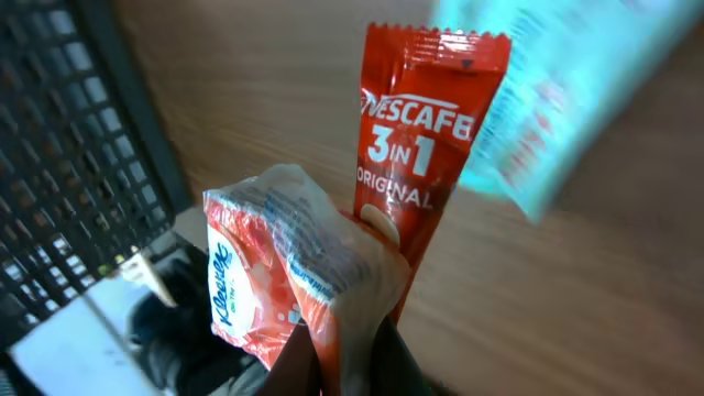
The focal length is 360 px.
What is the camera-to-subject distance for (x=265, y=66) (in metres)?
0.27

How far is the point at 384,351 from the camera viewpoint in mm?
70

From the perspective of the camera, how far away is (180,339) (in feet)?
1.30

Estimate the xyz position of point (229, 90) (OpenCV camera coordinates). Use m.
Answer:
(-0.106, -0.094, 0.316)

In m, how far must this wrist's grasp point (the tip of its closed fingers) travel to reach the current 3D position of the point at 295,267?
0.03

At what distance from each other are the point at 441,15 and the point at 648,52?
8.0 centimetres

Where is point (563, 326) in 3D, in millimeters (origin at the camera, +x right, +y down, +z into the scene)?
(124, 75, 204)

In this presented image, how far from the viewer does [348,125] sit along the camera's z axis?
0.786 feet

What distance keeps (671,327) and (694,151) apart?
0.09 meters

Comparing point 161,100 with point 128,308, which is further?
point 128,308

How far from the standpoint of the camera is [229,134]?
1.172 feet

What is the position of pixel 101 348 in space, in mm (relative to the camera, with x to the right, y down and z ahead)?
(-1572, 964, 2250)

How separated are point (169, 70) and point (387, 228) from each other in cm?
37.5

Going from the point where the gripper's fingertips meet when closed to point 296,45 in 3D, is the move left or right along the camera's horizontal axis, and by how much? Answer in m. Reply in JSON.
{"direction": "left", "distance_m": 0.034}

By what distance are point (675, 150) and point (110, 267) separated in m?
0.56

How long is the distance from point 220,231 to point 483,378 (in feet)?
0.87

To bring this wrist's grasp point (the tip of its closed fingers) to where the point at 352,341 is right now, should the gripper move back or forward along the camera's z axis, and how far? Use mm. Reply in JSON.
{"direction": "back", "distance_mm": 22}

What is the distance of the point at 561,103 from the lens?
0.14 metres

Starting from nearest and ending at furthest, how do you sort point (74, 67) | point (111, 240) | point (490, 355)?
1. point (490, 355)
2. point (74, 67)
3. point (111, 240)

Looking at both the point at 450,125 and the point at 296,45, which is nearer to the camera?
the point at 450,125

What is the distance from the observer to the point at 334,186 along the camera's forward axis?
28.2 cm

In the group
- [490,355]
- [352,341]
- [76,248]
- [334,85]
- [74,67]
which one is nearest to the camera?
[352,341]

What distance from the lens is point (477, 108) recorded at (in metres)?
0.07

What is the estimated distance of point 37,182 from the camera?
37.6 cm

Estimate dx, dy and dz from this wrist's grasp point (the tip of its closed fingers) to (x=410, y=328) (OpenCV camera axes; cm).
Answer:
(5.5, 8.1, 22.0)

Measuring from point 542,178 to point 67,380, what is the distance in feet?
9.45
